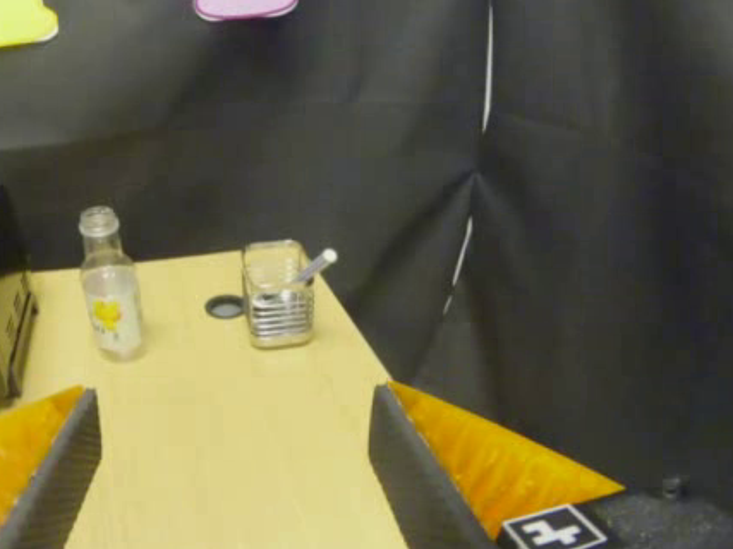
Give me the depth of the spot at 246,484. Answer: 42.7cm
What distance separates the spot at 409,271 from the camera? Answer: 106.7cm
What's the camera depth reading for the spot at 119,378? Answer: 52.1cm
